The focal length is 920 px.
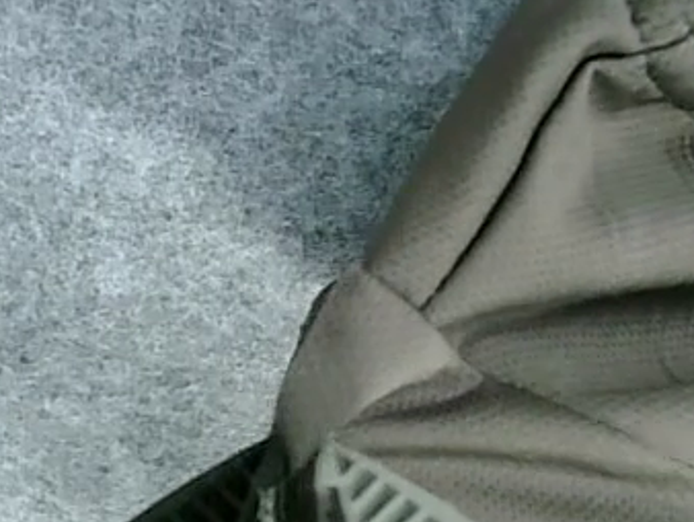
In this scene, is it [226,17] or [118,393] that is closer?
[226,17]

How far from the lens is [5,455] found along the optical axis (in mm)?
211

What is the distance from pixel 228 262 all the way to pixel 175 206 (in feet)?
0.05

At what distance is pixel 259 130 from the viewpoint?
180mm

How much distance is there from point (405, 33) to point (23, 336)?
102 mm

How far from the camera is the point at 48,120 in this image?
0.586 ft

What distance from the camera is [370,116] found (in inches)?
7.06

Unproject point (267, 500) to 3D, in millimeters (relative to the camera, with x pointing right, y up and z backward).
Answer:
(-10, -31, -119)

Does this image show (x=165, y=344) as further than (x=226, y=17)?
Yes

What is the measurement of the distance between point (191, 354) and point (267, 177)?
0.04m

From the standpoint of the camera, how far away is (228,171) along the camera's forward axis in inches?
7.23

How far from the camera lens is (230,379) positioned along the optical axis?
20.4 centimetres

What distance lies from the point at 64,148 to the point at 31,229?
0.75 inches

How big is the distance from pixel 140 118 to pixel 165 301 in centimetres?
3.9

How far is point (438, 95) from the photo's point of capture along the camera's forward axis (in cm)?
17.8

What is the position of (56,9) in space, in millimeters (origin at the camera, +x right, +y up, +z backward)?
(-52, 45, -170)

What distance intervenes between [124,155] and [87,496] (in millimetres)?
86

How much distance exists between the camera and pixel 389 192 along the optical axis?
0.19 metres

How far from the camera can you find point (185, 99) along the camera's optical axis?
0.18 m

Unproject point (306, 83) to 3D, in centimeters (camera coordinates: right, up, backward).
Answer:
(-0.8, 3.3, -17.6)
